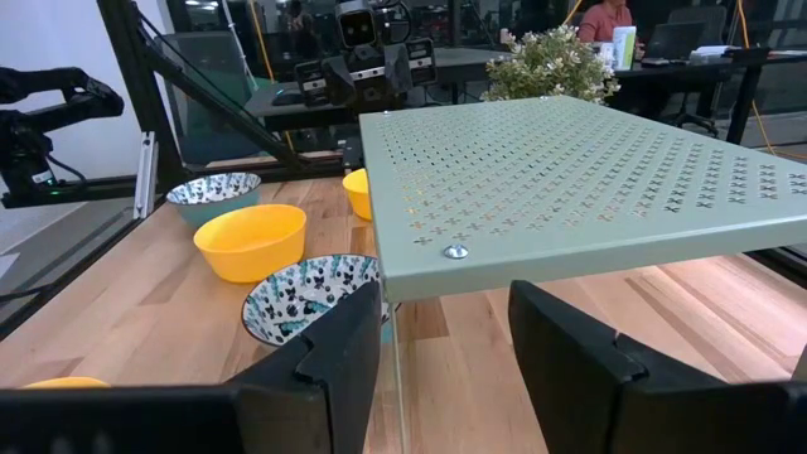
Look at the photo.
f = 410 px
After the wrist spins the camera 360 degrees about its viewing axis, where does the yellow bowl at 270,226 appear, right or left? Answer: left
After a vertical flip (top swapped with bottom), which half of the image would the yellow bowl at 270,226 be in, left or right? Answer: left
Looking at a transparency of this image from its reverse side, is the pale green perforated metal stand at 575,189 to the left or right? Answer: left
Which side edge of the image, left or right, would the pale green perforated metal stand at 575,189 reach if pushed sideways along the longest route out? Answer: left
